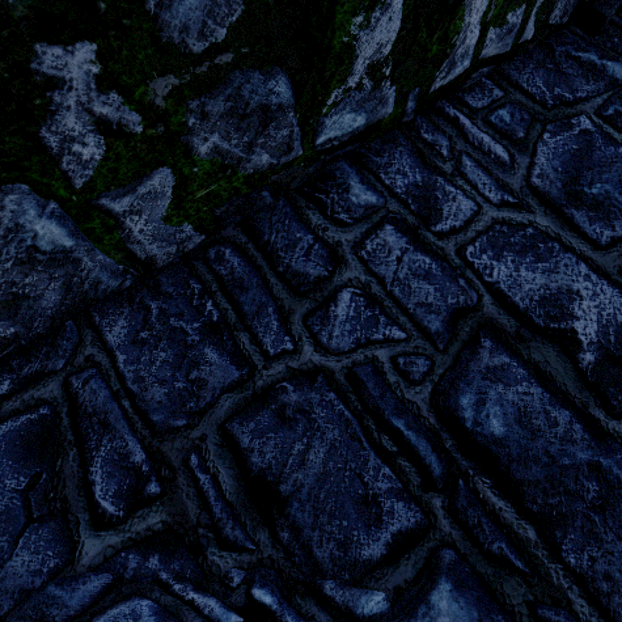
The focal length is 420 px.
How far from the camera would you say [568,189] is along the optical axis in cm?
225

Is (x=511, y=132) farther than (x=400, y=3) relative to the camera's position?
Yes

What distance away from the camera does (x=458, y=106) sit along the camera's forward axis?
2516 millimetres

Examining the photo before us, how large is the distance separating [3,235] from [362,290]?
1459 mm

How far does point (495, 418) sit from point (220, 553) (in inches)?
49.6

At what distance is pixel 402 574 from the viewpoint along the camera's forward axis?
66.2 inches

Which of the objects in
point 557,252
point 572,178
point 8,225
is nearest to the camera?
point 8,225

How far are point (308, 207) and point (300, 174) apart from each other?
0.61 ft

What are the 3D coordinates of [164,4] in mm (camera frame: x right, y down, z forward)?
(-438, -925, 1232)

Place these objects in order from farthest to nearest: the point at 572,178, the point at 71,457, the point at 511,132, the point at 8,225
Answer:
the point at 511,132 > the point at 572,178 > the point at 71,457 > the point at 8,225

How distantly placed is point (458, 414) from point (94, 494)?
156 cm

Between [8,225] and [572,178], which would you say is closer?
[8,225]

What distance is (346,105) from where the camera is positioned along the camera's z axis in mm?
2051

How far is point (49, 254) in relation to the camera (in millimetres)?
1758

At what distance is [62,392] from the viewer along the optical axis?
2.03 m

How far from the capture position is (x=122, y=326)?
2123 mm

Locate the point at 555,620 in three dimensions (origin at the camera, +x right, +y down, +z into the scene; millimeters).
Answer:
(920, 1146, 1588)

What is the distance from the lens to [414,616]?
163 cm

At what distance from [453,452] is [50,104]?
1939 mm

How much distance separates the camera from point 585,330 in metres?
1.95

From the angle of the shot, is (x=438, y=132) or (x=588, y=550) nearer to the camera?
(x=588, y=550)

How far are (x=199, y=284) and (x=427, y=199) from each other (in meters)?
1.32

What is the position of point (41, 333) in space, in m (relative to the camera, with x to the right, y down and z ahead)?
(-1.25, 0.09, 2.11)
